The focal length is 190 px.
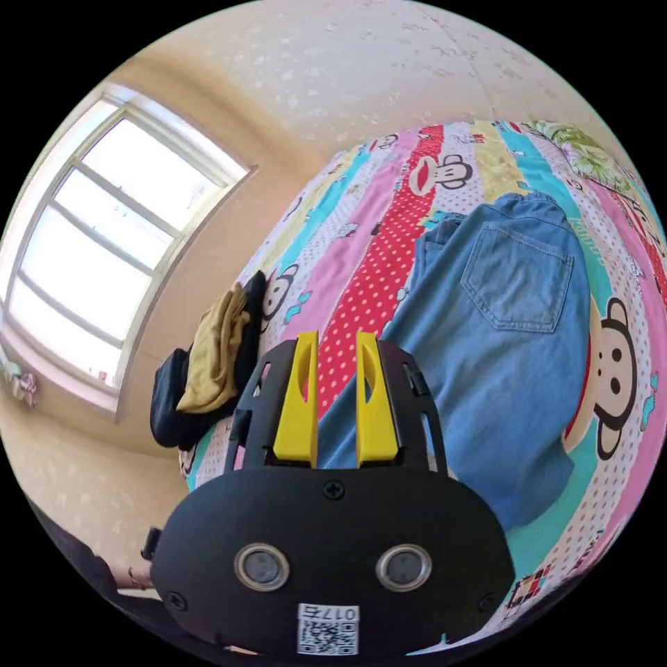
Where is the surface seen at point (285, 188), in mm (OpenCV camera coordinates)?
(-344, -1137, 1184)

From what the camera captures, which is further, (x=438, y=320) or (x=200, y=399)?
(x=200, y=399)

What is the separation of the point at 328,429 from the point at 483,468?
19.2 centimetres

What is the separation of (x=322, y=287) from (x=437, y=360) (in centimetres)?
28.1

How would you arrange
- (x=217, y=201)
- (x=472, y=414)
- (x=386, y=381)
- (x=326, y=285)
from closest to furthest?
(x=386, y=381) → (x=472, y=414) → (x=326, y=285) → (x=217, y=201)

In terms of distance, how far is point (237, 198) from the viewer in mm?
1017

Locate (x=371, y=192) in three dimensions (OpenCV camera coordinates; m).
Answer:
(0.122, -0.447, 0.483)

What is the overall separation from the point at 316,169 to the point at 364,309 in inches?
57.95

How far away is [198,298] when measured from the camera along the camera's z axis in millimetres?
1032

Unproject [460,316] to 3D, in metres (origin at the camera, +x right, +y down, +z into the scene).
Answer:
(0.153, -0.028, 0.199)

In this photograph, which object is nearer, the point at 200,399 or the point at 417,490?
the point at 417,490

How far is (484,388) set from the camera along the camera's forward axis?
15.9 cm

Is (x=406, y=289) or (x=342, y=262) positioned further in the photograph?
(x=342, y=262)

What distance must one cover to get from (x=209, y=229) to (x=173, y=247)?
13.24 inches

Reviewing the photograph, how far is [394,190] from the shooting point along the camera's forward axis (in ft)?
1.39

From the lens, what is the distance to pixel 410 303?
235 millimetres

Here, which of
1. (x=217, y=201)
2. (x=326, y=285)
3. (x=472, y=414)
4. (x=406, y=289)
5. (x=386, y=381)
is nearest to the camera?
(x=386, y=381)

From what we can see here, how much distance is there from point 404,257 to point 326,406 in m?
0.28

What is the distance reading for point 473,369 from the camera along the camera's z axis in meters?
0.17

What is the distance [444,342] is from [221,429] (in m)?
0.53

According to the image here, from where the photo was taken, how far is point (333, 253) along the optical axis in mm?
437

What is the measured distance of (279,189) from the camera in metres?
1.16

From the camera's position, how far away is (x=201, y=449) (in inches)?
17.90
